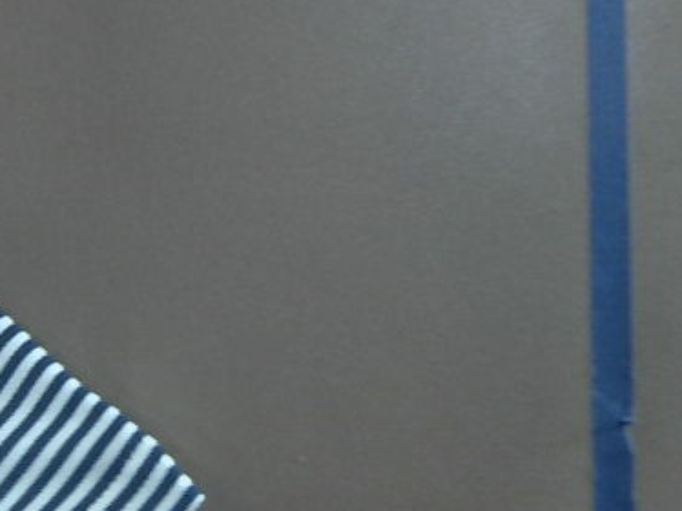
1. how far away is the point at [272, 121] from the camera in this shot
approximately 22.7 cm
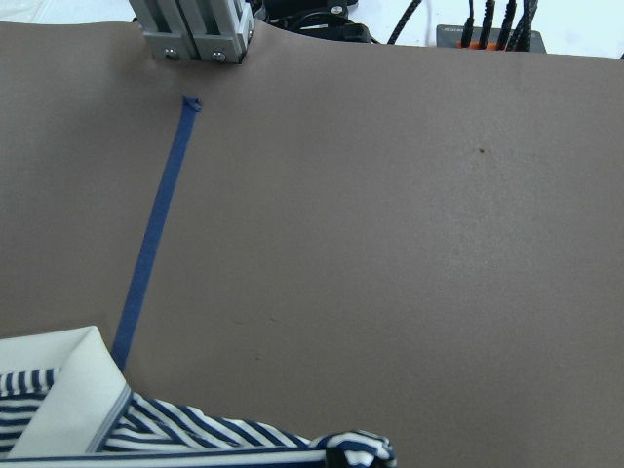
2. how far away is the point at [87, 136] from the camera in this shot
approximately 29.2 cm
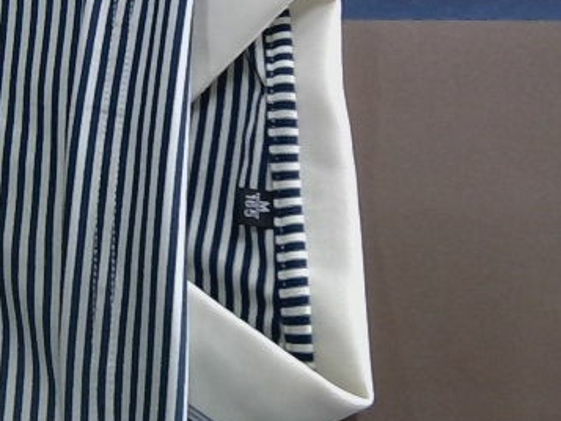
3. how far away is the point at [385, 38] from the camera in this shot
approximately 28.9 cm
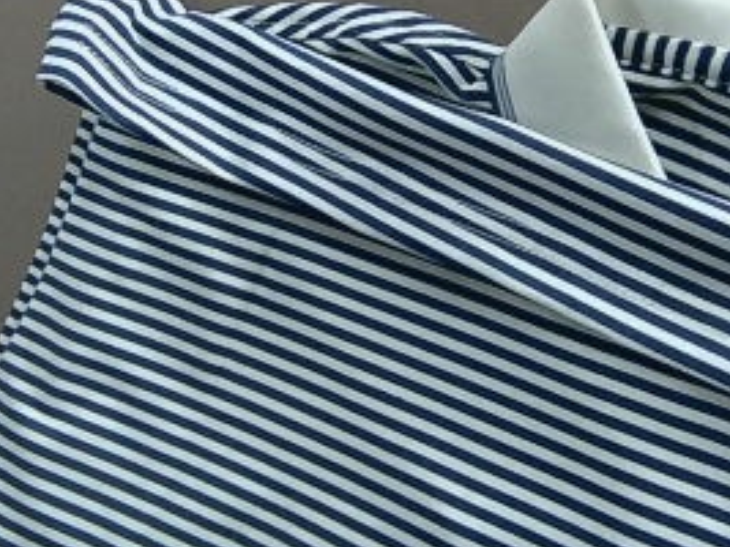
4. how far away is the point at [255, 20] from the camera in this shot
approximately 40.0 cm
